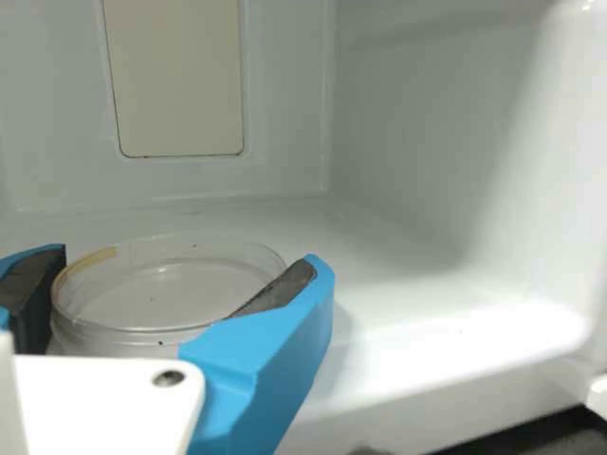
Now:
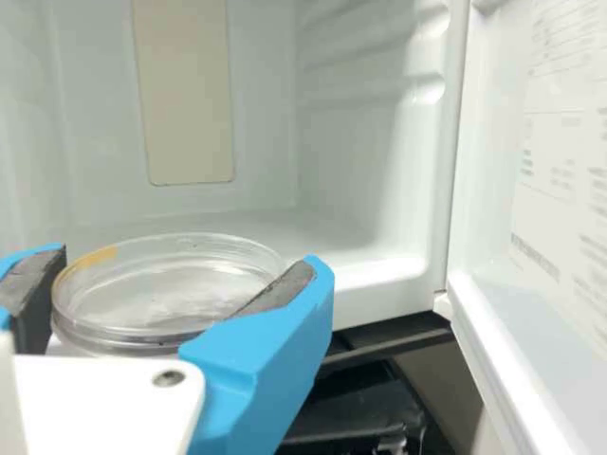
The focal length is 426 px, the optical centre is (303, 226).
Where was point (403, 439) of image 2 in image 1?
out of view
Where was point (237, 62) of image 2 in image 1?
out of view
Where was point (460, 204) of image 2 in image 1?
out of view
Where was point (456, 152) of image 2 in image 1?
out of view
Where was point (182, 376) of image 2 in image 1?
on the gripper
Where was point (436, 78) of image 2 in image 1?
out of view
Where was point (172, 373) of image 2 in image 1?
on the gripper
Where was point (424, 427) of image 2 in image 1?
out of view
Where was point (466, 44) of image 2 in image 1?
out of view
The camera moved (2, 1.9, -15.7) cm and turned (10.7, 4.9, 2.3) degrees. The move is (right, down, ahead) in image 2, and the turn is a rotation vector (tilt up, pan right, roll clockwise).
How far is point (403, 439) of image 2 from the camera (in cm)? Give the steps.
Same point in image 1: out of view, so can't triangulate
Depth by eye ≈ 27.5 cm
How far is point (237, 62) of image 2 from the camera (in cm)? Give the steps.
Same point in image 1: out of view, so can't triangulate
Depth by eye ≈ 47.4 cm
